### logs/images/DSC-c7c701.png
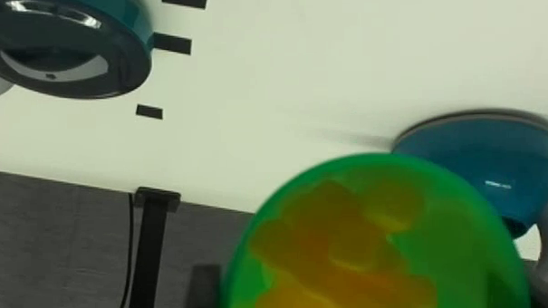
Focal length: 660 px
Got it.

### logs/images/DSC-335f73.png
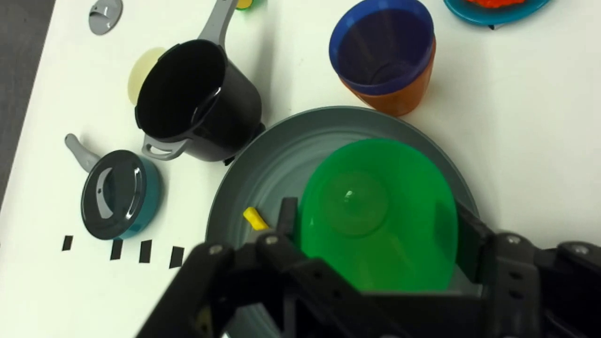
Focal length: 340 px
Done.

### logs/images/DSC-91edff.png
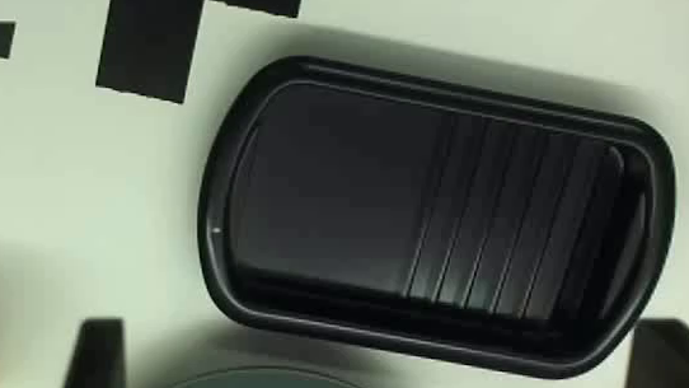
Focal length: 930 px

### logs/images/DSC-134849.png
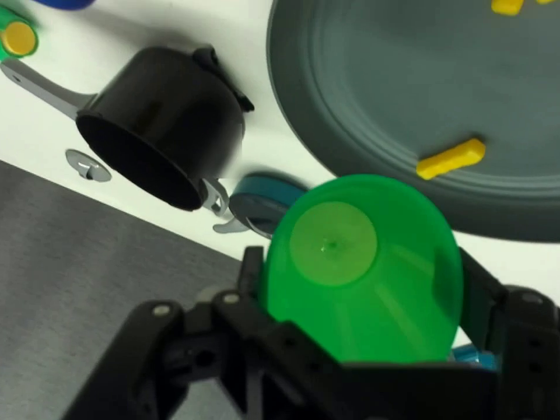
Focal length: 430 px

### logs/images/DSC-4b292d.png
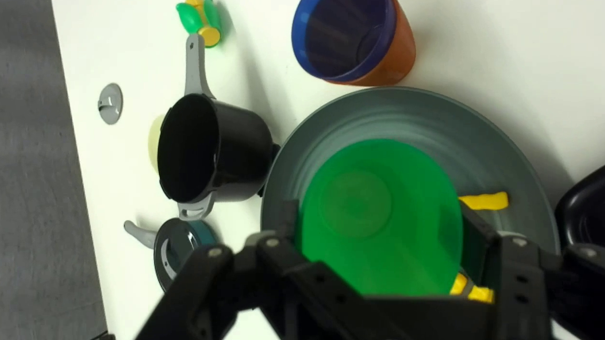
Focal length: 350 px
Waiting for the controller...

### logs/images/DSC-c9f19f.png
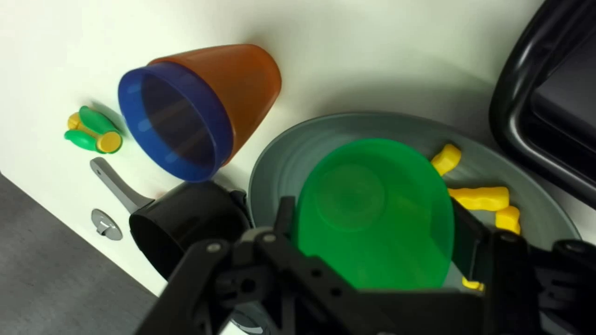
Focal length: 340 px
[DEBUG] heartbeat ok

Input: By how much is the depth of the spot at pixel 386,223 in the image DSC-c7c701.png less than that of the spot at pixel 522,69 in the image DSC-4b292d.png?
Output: 3.8 inches.
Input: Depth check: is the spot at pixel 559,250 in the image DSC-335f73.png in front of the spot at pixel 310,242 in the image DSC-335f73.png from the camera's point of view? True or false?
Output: True.
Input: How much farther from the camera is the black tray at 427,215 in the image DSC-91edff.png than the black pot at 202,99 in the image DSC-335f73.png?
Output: 4.8 inches.
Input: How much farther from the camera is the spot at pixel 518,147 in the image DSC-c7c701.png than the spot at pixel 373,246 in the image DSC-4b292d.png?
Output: 13.6 inches.
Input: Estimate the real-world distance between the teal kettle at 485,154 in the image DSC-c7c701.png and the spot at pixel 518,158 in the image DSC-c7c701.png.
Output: 1.0 inches.
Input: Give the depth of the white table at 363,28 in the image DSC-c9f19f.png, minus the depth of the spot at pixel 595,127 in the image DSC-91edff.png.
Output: -12.6 inches.
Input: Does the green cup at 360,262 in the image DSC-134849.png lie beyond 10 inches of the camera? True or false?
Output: False.
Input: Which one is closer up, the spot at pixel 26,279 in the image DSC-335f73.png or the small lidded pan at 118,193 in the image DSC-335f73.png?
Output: The small lidded pan at 118,193 in the image DSC-335f73.png.
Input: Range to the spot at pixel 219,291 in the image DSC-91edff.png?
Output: 20.4 inches.
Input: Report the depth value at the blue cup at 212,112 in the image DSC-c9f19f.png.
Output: 7.5 inches.
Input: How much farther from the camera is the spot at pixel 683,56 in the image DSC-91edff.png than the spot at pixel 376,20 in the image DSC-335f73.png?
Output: 11.0 inches.
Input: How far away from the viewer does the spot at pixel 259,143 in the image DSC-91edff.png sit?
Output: 20.4 inches.
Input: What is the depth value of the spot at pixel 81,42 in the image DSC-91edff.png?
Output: 19.5 inches.
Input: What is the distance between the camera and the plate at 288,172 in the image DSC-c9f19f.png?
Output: 11.7 inches.
